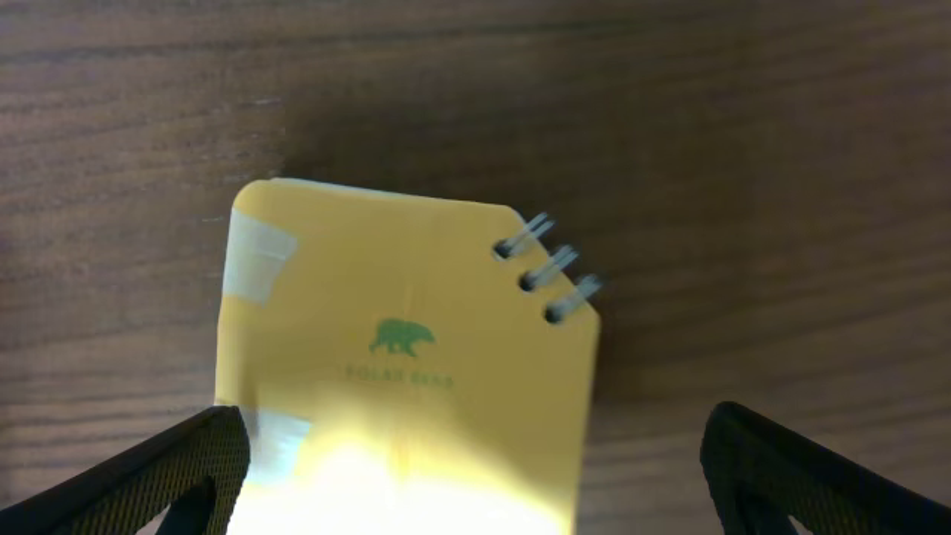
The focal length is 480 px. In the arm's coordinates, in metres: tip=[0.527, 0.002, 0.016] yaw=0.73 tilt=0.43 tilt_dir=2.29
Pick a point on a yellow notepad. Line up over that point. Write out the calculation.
Yellow notepad: pixel (404, 379)
Going straight down, the gripper lands at: (470, 440)
Offset right in the picture ≈ -0.013 m
Offset up in the picture ≈ 0.013 m
Picture right, in the arm's axes = (cos(yaw), sin(yaw)) = (cos(0.73), sin(0.73)) = (0.745, 0.667)
Picture up, in the arm's axes = (-sin(yaw), cos(yaw)) = (-0.667, 0.745)
Move = offset right × picture right + offset up × picture up = -0.013 × (0.745, 0.667) + 0.013 × (-0.667, 0.745) = (-0.018, 0.001) m
Target = tip + move = (0.527, 0.002) + (-0.018, 0.001) = (0.509, 0.003) m
Length of the move = √((-0.018)² + 0.001²) = 0.018 m
Lined up before the move (within 0.02 m)? 0.018 < 0.02, so yes
